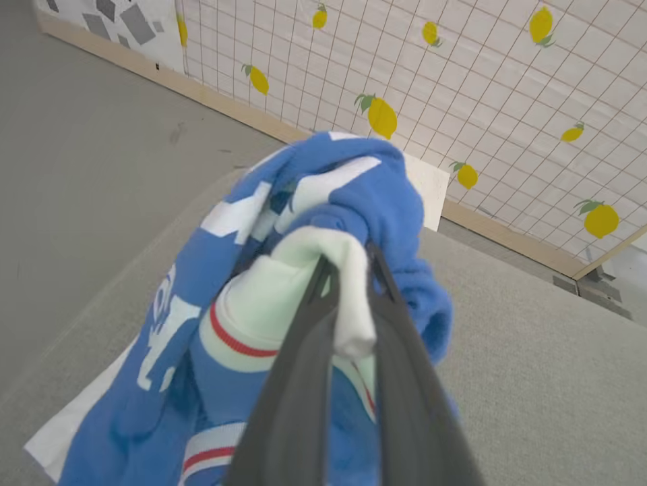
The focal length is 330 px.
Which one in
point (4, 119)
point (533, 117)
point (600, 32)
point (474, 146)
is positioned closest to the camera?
point (600, 32)

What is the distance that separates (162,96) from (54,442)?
1.029 m

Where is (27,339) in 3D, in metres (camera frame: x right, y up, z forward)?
(-0.493, -0.162, 0.555)

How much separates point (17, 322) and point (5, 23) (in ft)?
3.736

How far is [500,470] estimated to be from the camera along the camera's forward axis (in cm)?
22.9

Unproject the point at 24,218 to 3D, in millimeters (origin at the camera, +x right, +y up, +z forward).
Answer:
(-619, 51, 685)

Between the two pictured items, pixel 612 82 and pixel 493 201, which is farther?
pixel 493 201

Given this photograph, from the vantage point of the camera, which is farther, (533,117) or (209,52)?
(209,52)

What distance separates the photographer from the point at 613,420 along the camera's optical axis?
271 mm

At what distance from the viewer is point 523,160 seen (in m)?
0.729

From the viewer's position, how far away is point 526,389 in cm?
27.2

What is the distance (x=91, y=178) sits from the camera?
30.45 inches

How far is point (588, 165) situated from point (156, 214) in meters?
0.965

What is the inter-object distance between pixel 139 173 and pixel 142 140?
0.414ft

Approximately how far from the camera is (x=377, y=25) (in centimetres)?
65.1

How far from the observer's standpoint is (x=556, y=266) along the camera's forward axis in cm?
89.9

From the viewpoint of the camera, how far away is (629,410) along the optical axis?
0.280 meters

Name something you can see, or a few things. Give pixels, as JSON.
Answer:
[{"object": "garment", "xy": [312, 203]}]
